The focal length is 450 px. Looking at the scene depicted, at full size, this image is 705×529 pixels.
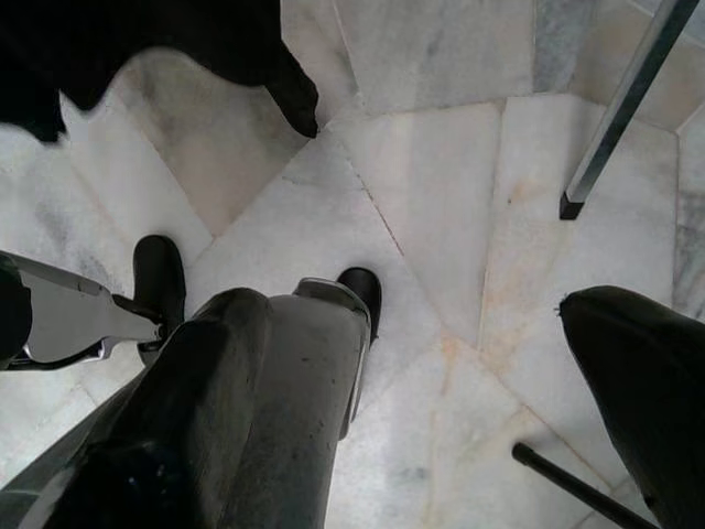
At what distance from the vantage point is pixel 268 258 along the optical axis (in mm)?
613

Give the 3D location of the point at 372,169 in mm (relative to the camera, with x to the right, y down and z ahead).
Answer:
(26, -119, 594)

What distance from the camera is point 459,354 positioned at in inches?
24.04

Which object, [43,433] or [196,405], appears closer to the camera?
[196,405]

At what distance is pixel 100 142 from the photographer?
605 millimetres

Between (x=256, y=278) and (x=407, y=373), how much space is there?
247mm

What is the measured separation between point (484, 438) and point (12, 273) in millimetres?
578

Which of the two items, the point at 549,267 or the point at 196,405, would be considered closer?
the point at 196,405

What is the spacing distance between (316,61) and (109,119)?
0.293 metres

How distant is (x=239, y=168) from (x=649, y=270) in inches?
22.45

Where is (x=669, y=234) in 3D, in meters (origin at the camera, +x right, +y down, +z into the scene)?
(0.421, -0.032, 0.591)

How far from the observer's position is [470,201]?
23.32 inches

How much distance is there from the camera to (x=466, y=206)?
1.946 ft

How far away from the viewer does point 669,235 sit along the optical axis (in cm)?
59.1

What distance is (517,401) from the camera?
2.017 ft

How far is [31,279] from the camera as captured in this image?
1.152 ft

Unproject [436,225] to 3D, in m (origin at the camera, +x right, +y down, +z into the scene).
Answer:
(0.112, -0.045, 0.597)

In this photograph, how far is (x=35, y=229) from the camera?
2.039ft

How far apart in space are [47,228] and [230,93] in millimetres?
322

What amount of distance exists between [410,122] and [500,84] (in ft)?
0.414

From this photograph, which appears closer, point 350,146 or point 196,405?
point 196,405
